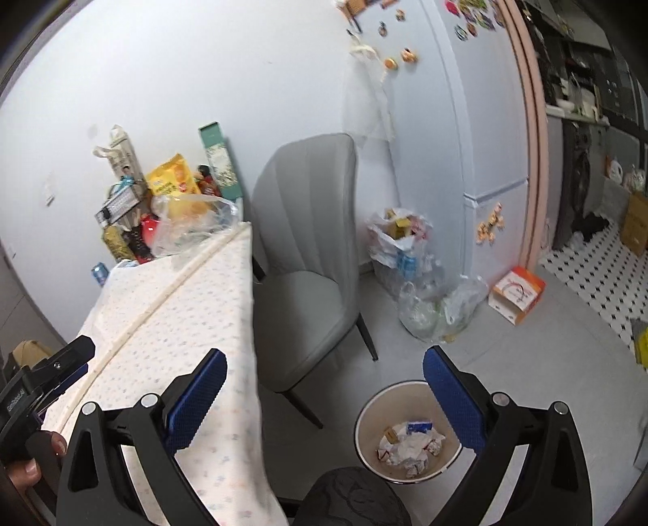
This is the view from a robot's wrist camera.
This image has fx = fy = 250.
Operator: which is nearer, point (x=127, y=295) or point (x=288, y=111)
A. point (x=127, y=295)
B. point (x=288, y=111)
Robot: A. point (x=127, y=295)
Operator: Who's closer to the camera, point (x=251, y=347) or point (x=351, y=99)?
A. point (x=251, y=347)
B. point (x=351, y=99)
Robot: A. point (x=251, y=347)
Operator: Can you tell how far point (x=524, y=171) is from the camera?
A. 37.8 cm
B. 73.9 cm
C. 19.3 cm
D. 9.9 cm
Robot: B. 73.9 cm
Operator: What depth does the camera see point (x=219, y=183) at?
A. 14.2 cm
B. 26.5 cm
C. 92.7 cm
D. 49.6 cm
Robot: C. 92.7 cm
Operator: what is distance of point (x=169, y=244) to the camera
A. 27.8 cm
B. 50.6 cm
Robot: B. 50.6 cm
Operator: need distance point (x=169, y=244) to point (x=288, y=111)
A. 140.8 cm
B. 79.2 cm
C. 250.4 cm
Robot: B. 79.2 cm
